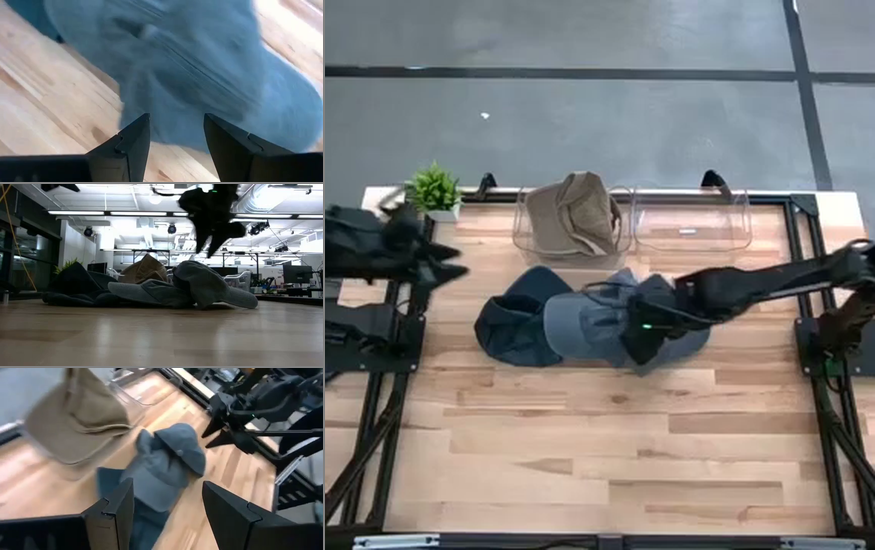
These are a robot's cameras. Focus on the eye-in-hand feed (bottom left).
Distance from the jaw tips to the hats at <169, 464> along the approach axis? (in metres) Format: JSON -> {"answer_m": 0.331}
